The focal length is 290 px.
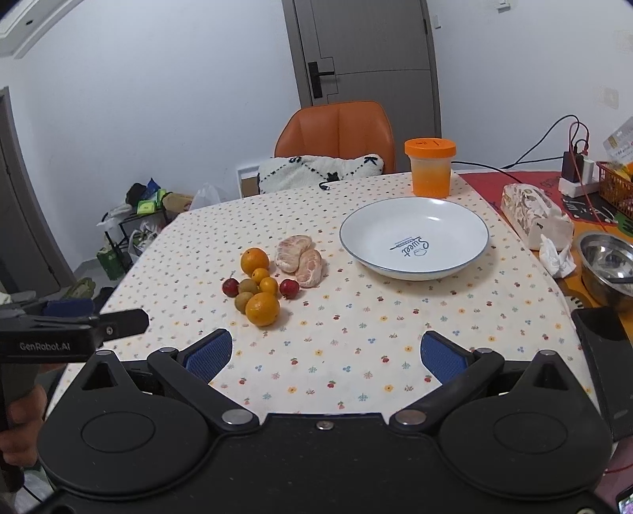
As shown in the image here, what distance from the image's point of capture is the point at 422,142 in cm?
52.7

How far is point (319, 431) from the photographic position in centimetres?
5.3

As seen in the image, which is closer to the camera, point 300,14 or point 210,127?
point 300,14

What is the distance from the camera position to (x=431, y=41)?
1408 mm

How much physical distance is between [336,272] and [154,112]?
1.97m

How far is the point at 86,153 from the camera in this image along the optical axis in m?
1.66

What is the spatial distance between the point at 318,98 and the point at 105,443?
1918 millimetres

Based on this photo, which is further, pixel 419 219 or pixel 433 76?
pixel 433 76

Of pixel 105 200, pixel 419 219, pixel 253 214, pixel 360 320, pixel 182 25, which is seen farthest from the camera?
pixel 105 200

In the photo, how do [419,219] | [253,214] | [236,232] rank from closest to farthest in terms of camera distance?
[419,219] → [236,232] → [253,214]

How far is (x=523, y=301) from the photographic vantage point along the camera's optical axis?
294 mm

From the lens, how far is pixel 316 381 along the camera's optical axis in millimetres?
265

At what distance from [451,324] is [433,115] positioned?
72.99 inches

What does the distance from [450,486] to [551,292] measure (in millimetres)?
356

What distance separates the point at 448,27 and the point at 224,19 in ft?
4.42

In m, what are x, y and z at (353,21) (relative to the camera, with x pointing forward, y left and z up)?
(1.361, -0.173, 1.462)

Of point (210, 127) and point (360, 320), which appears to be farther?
point (210, 127)

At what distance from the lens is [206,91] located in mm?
1569

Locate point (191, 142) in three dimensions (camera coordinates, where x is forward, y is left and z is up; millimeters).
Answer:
(1744, 906, 807)

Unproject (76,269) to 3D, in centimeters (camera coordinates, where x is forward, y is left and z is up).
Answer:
(219.4, 251.1, -9.0)

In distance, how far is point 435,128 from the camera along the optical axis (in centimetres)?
175.7

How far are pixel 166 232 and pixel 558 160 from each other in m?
1.23

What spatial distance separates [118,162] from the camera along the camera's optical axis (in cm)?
174.6
